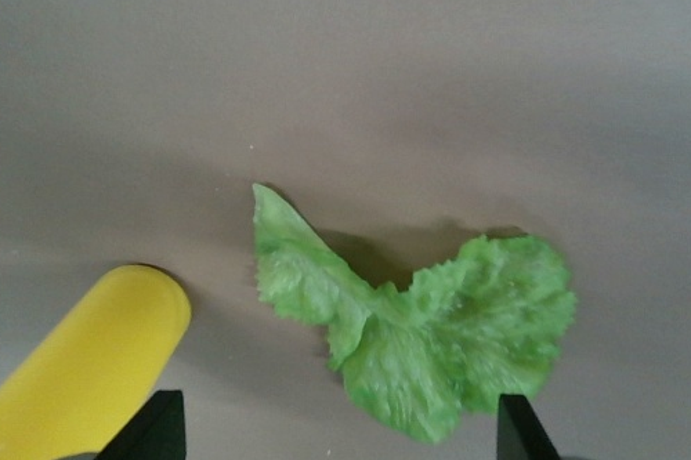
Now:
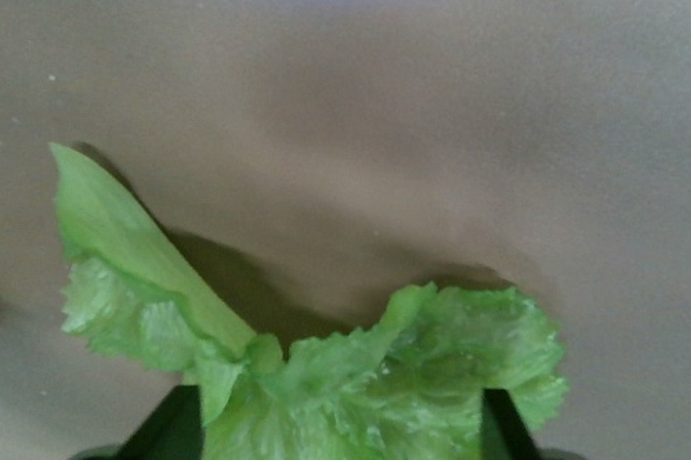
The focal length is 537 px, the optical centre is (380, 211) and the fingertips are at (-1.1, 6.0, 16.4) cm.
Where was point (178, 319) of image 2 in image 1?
[330, 285]
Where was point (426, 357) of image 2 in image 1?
[484, 287]
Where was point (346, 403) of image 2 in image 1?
[436, 330]
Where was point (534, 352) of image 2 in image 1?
[550, 274]
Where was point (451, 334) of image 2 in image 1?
[498, 270]
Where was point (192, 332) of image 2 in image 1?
[339, 292]
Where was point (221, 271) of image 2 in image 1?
[349, 251]
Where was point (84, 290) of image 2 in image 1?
[268, 275]
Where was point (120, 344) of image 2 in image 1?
[291, 307]
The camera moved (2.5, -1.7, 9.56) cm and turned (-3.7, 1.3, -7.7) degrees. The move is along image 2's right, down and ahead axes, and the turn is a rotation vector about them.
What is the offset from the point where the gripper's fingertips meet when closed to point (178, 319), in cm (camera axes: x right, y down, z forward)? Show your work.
Match in image 1: (330, 285)
Lens distortion: small
Corrected for the turn = (330, 285) rotated by (3.7, -1.3, 7.7) degrees = (311, 242)
Shift in x = 311 - 178 = 133 px
Pixels from centre = 311 - 380 = -69 px
Depth = (focal length * move right - pixels from centre * move ahead) / shift = (537 * 2.5 - (-69) * 9.56) / 133 = (1342.5 - (-659.64)) / 133 = 2002.14 / 133 = 15.1 cm
Right of the camera = (x - centre x) * depth / focal length = (178 - 380) * 15.1 / 537 = -5.7 cm
Down from the camera = (y - centre y) * depth / focal length = (319 - 211) * 15.1 / 537 = 3.0 cm
Offset = (right, down, depth) - fingertips = (-5.7, 3.0, 15.1) - (-1.1, 6.0, 16.4) = (-4.6, -3.0, -1.3) cm
Is that point where the fingertips would close? no
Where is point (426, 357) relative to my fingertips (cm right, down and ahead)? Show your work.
Match in image 1: (484, 287)
Lens distortion: small
Corrected for the turn = (484, 287) rotated by (3.7, -1.3, 7.7) degrees = (462, 264)
Shift in y = 264 - 357 = -93 px
Pixels from centre = 264 - 211 = 53 px
Depth = (focal length * move down - pixels from centre * move ahead) / shift = (537 * (-1.7) - 53 * 9.56) / (-93) = (-912.9 - 506.68) / (-93) = -1419.58 / (-93) = 15.3 cm
Right of the camera = (x - centre x) * depth / focal length = (426 - 380) * 15.3 / 537 = 1.3 cm
Down from the camera = (y - centre y) * depth / focal length = (357 - 211) * 15.3 / 537 = 4.2 cm
Offset = (right, down, depth) - fingertips = (1.3, 4.2, 15.3) - (-1.1, 6.0, 16.4) = (2.4, -1.8, -1.1) cm
Is that point where the fingertips would close? no
